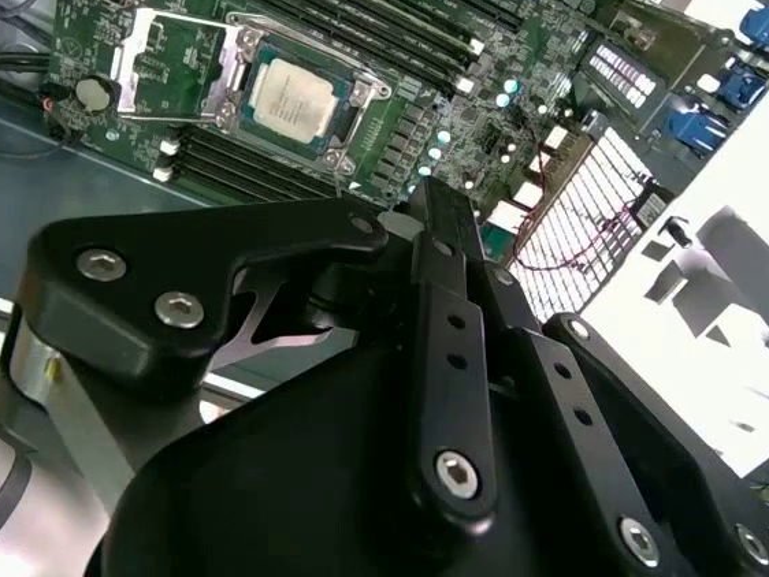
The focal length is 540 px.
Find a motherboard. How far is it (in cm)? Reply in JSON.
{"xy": [245, 60], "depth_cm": 31.8}
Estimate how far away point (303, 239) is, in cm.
10.3
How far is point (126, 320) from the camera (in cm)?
6.9
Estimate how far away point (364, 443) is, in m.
0.07
